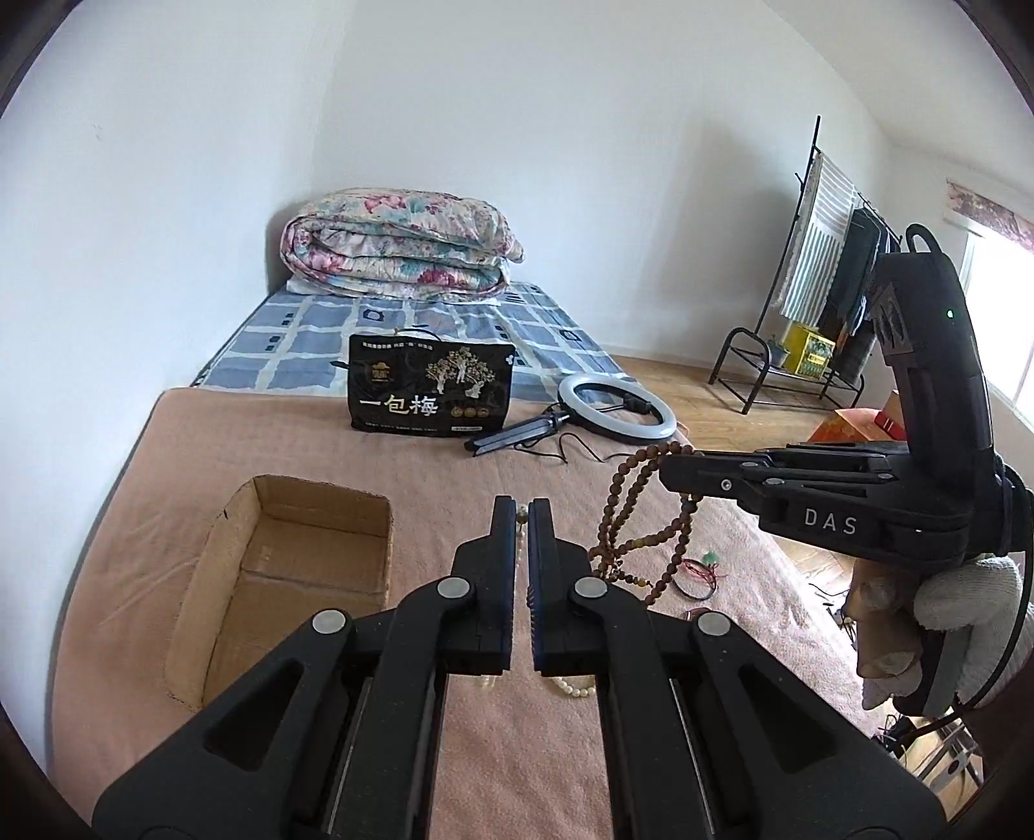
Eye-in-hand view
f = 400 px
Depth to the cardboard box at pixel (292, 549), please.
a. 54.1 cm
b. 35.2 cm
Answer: b. 35.2 cm
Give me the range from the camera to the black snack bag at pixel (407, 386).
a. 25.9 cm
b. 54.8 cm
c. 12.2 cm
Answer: b. 54.8 cm
